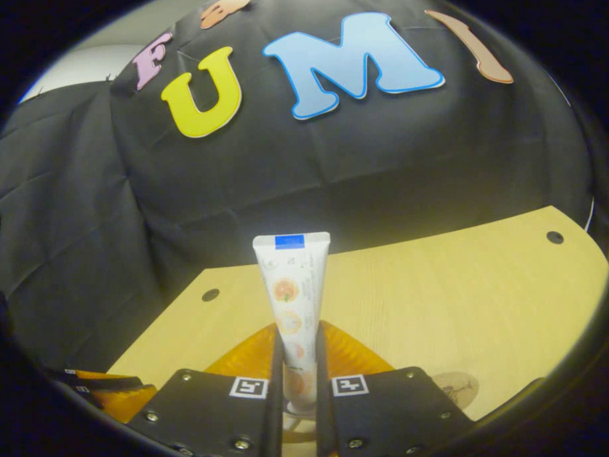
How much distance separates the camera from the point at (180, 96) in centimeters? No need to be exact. 46 cm
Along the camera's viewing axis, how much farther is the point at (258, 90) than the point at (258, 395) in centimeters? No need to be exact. 37 cm
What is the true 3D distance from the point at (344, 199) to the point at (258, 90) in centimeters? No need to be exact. 37 cm
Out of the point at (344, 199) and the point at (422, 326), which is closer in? The point at (422, 326)
